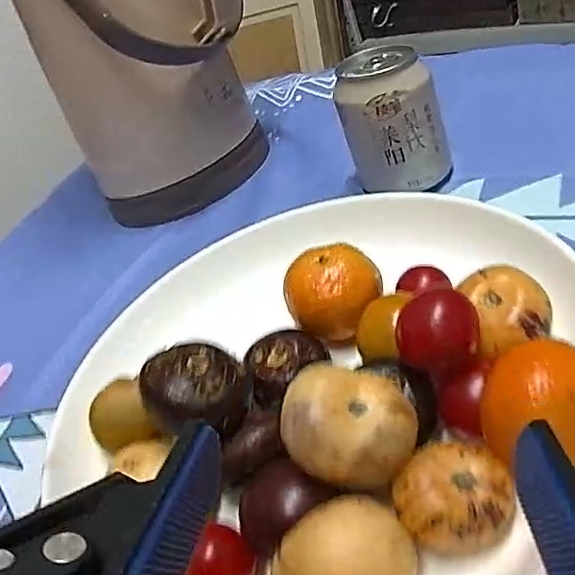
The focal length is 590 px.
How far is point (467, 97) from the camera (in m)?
0.477
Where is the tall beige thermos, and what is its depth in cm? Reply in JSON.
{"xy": [126, 38], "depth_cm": 35.1}
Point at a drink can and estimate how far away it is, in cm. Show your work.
Position in the image: (395, 120)
Endpoints: (343, 133), (439, 109)
Apparent size = √((439 - 343)² + (133 - 109)²) = 99 px
Actual size ≈ 6.3 cm
Distance from the camera = focal length × actual size / apparent size = 590 × 6.3 / 99 = 37.5 cm
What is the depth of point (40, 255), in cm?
47.9
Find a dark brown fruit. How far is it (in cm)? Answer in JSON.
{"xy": [195, 389], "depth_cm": 21.0}
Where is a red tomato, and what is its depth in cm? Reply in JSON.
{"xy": [438, 328], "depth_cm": 20.6}
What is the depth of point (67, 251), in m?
0.470
